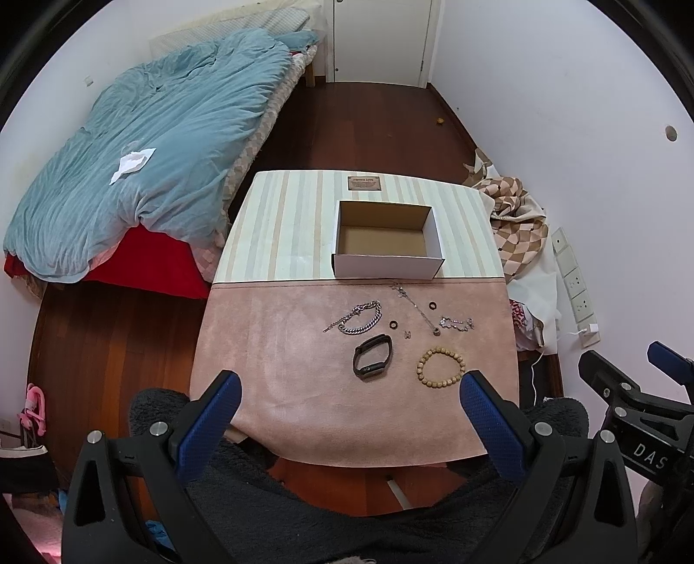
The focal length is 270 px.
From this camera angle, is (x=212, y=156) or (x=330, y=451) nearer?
(x=330, y=451)

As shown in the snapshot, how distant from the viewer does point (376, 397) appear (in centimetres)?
38.1

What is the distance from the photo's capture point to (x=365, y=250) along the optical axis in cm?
49.3

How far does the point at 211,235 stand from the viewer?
53.2cm

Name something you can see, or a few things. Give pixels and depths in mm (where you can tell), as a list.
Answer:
- pink mat (278,373): 393 mm
- blue duvet (181,148): 438 mm
- sparkly bracelet (456,323)
- thin necklace (417,309)
- wooden bead bracelet (440,367)
- black wristband (373,357): 409 mm

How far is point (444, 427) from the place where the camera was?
35.9 centimetres

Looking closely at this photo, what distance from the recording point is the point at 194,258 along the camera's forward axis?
1.887ft

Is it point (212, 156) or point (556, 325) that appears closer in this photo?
point (212, 156)

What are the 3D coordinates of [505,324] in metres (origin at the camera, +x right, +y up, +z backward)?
(0.293, -0.056, -0.436)

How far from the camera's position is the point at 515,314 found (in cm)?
74.0

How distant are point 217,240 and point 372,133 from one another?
1.320m

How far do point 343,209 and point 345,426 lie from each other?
1.220 ft

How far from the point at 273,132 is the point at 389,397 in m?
1.690

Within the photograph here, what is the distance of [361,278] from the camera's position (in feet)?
1.537

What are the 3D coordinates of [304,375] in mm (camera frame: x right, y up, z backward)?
(-69, -124, -394)

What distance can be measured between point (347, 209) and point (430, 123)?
160.7cm

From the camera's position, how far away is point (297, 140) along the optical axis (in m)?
1.386

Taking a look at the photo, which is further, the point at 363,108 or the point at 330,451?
the point at 363,108
